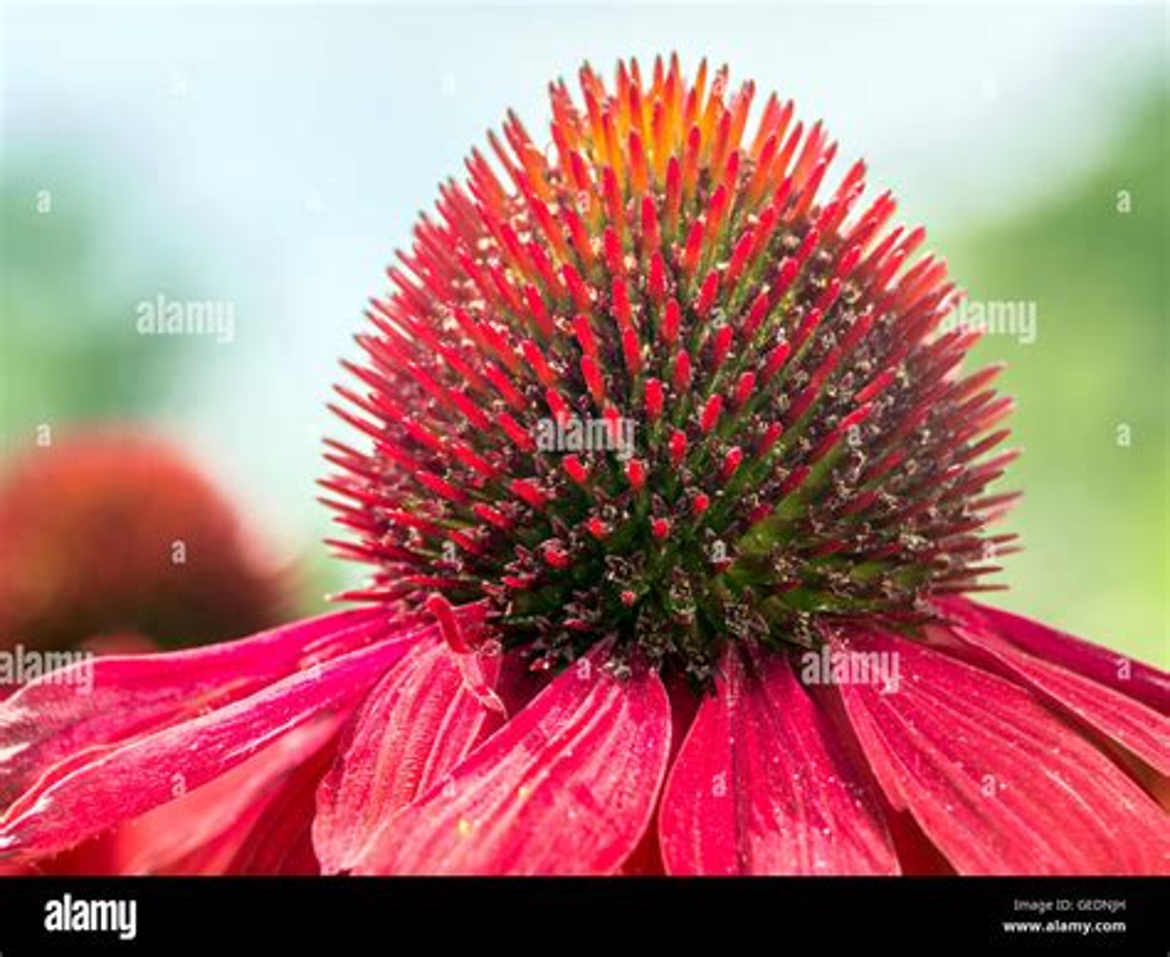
Let's figure out how wide the spiky floret at (x=670, y=390) is. (Unit: centimeters) Return JSON.
Answer: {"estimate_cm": 3.7}
Give me the direct distance from the pink petal at (x=544, y=785) to the spiky floret at (x=670, y=390). (Unit: centimeters) Return JSON.
Answer: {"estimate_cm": 2.5}
